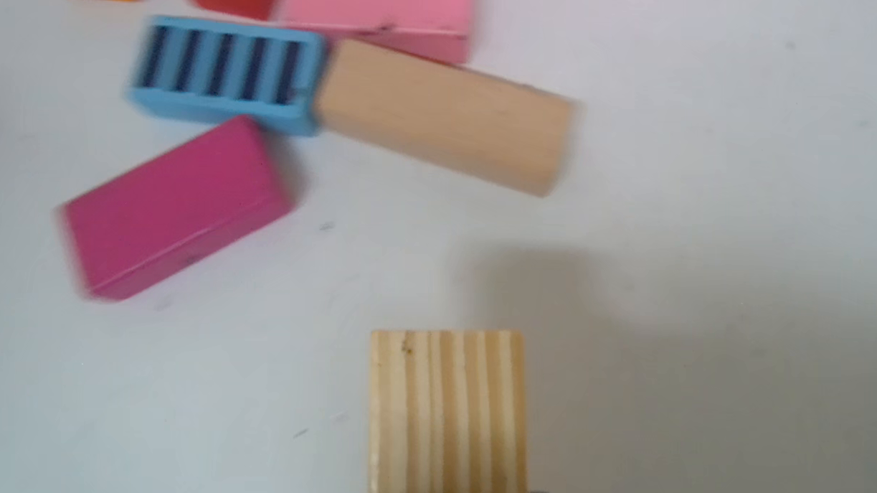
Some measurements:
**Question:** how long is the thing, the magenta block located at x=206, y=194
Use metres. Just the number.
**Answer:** 0.059

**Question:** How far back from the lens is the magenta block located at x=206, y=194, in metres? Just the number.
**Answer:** 0.139

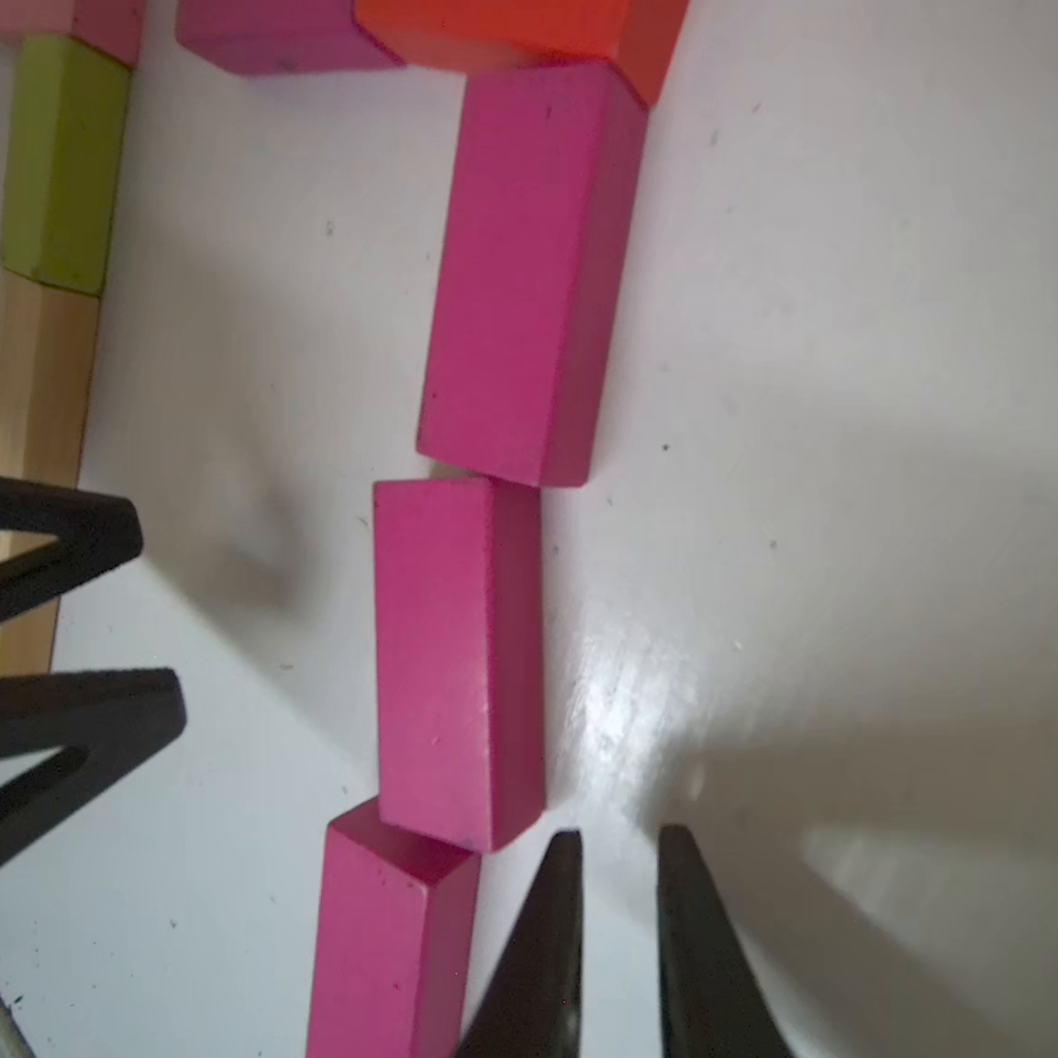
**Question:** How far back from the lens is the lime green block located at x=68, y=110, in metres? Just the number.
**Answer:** 0.166

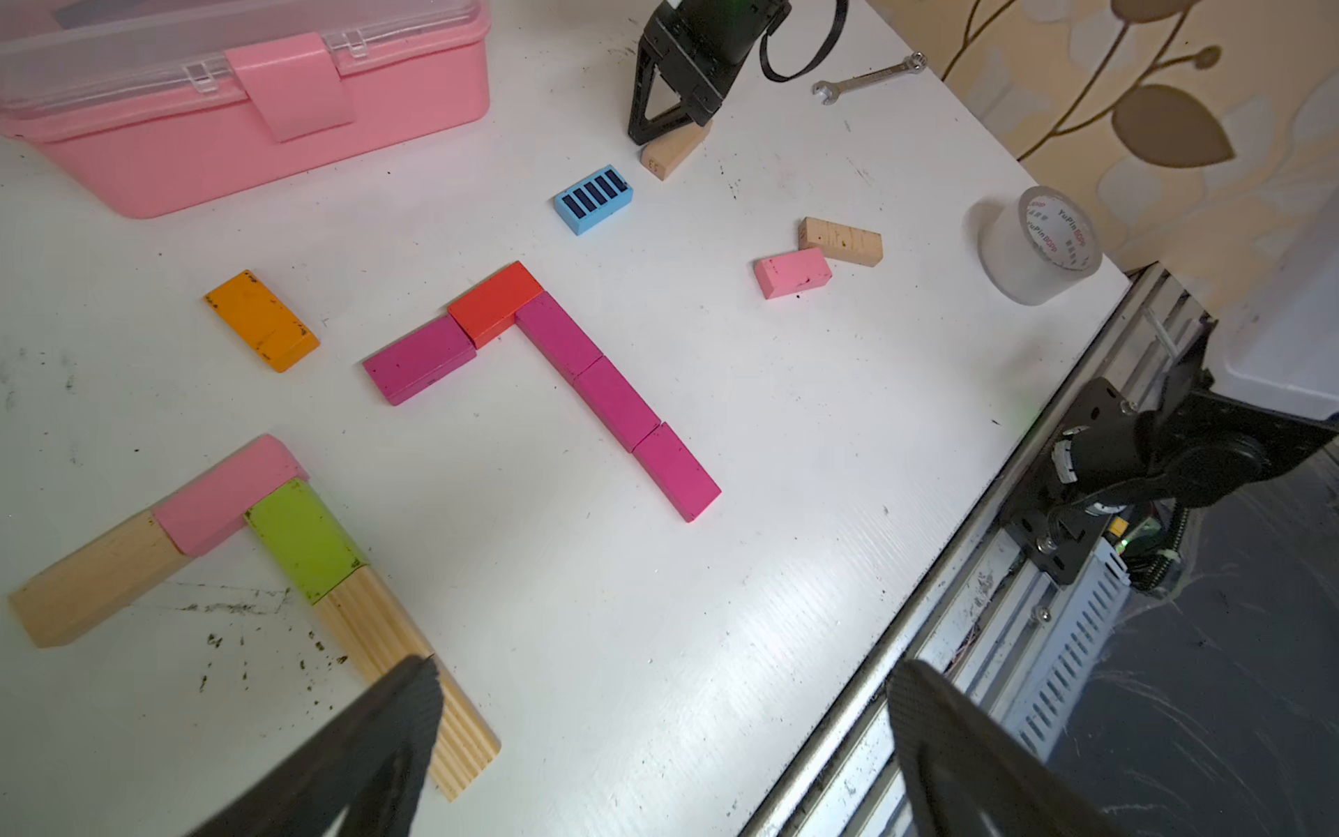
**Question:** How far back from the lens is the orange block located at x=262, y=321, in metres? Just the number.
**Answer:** 0.277

